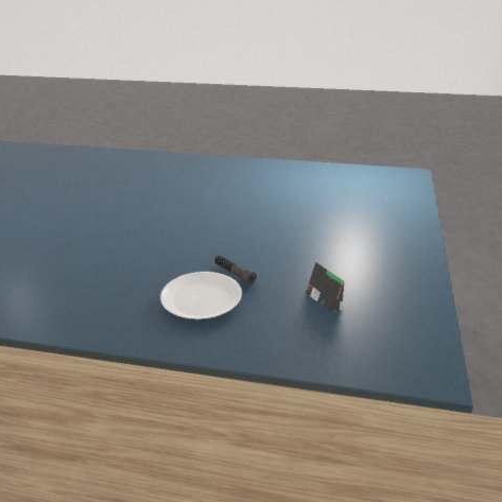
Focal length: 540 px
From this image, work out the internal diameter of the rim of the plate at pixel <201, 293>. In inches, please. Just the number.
6
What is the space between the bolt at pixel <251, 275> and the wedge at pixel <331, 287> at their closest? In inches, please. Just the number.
4
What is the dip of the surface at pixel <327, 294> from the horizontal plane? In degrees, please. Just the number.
71
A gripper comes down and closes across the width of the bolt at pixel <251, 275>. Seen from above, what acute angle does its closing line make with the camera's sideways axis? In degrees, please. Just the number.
43
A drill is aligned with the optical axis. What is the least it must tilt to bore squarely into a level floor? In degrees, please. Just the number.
59
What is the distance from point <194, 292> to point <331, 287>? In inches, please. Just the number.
10
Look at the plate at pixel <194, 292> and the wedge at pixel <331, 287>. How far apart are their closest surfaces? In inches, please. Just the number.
5
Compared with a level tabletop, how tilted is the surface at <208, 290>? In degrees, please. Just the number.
0
